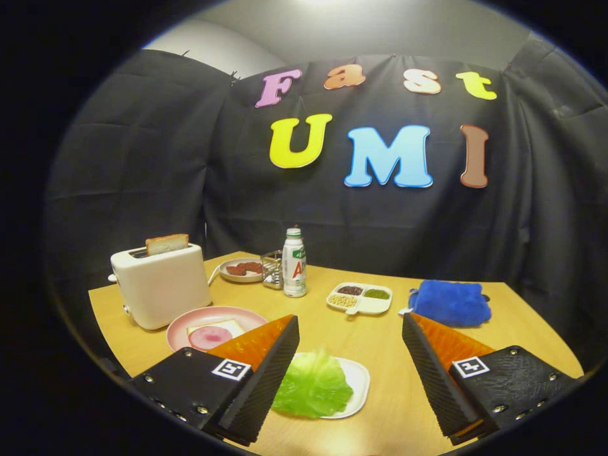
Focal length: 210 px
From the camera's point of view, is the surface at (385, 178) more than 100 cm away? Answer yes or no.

no

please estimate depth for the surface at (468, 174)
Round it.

48 cm

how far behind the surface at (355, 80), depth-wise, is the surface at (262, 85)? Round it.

15 cm

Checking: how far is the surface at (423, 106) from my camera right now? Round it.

47 cm

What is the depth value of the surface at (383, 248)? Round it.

63 cm

